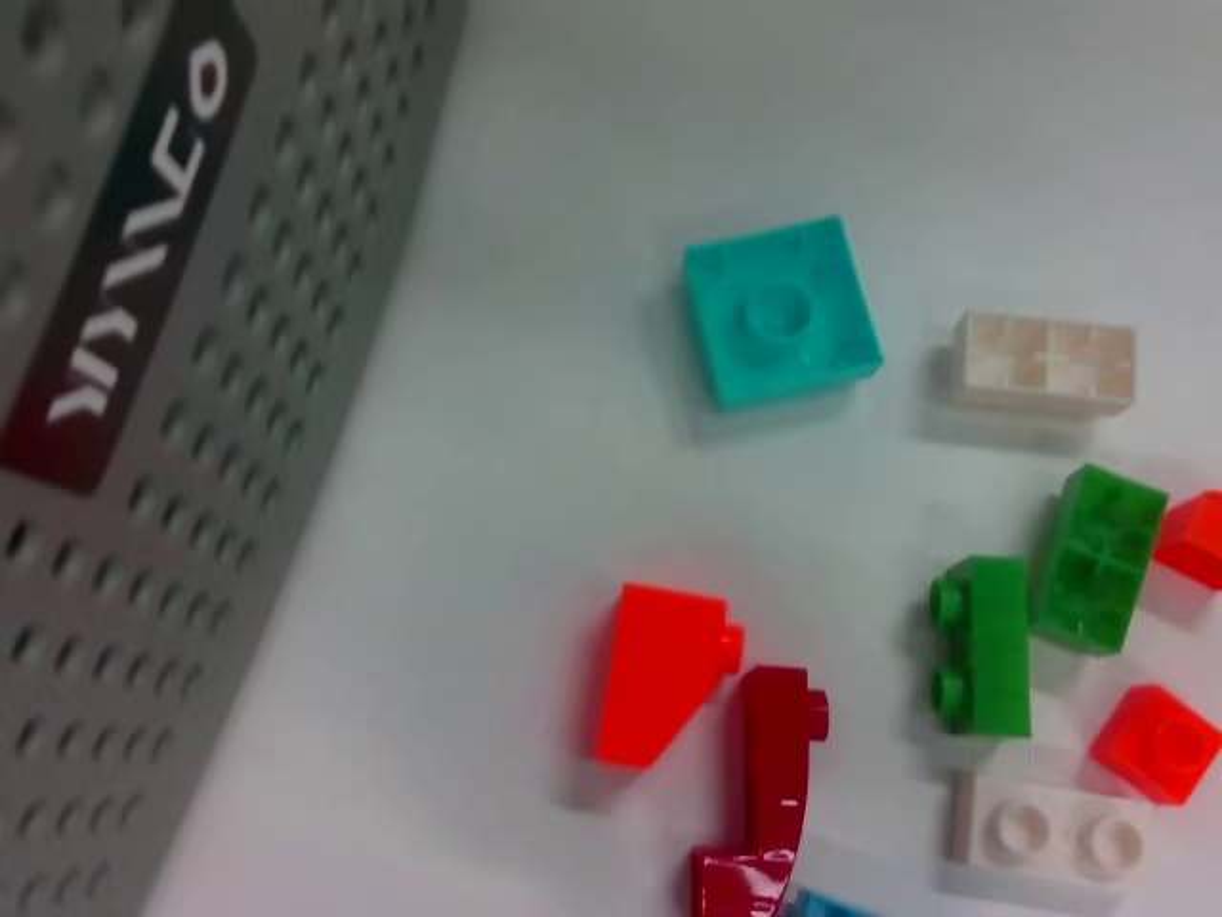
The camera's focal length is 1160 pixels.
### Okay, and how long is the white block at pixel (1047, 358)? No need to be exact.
around 33 millimetres

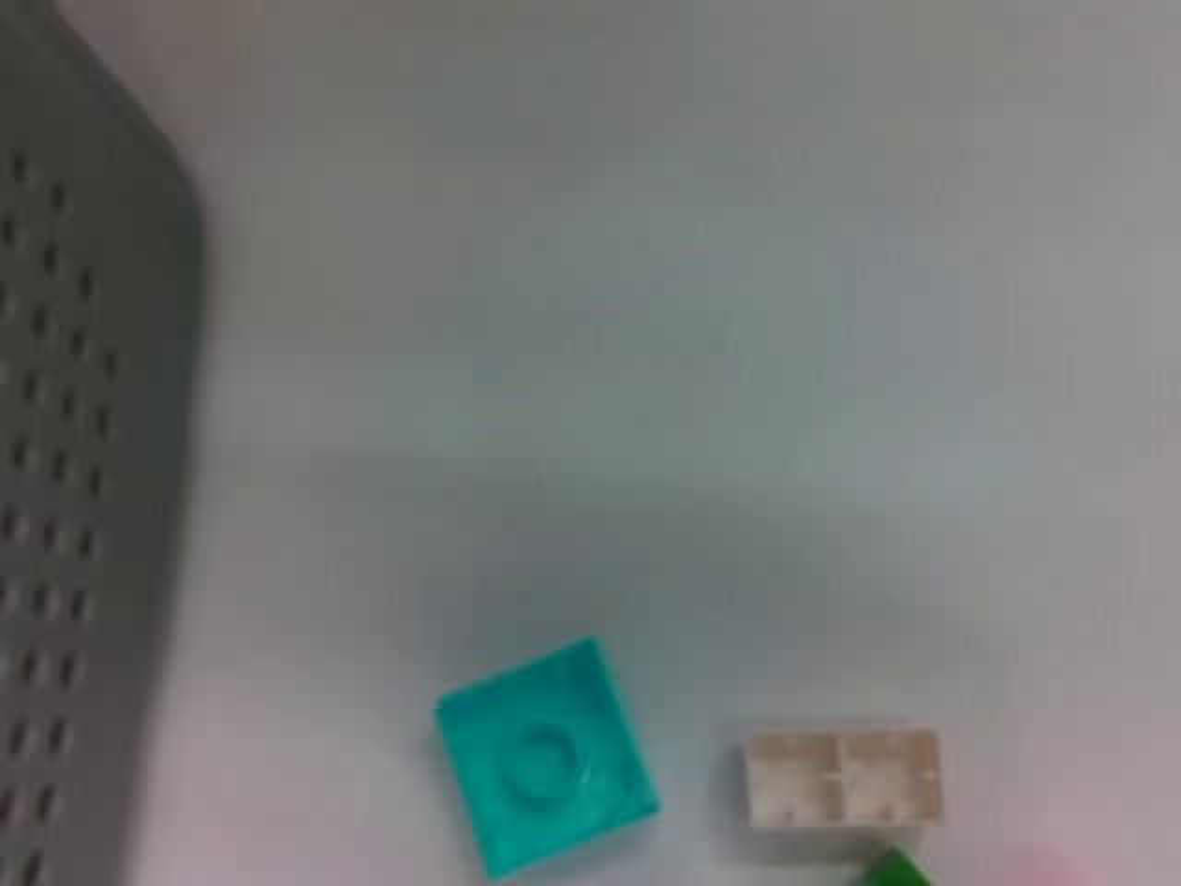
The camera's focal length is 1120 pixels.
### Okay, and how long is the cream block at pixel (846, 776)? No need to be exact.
around 31 millimetres

